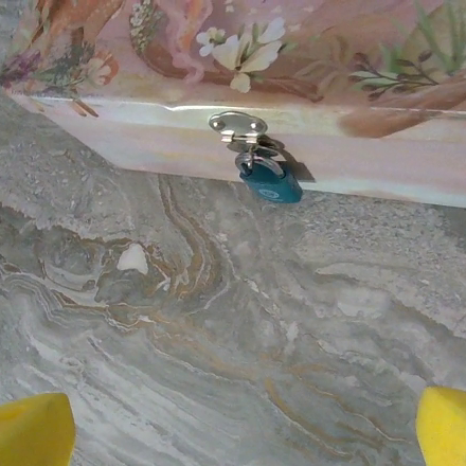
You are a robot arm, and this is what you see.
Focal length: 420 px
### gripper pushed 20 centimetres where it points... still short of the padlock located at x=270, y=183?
No.

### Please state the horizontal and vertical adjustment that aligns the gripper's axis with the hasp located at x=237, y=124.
0.3 centimetres to the left, then 4.8 centimetres up.

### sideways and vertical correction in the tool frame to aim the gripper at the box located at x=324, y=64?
2.8 centimetres to the right, then 6.9 centimetres up.

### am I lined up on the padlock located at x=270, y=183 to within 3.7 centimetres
Yes.

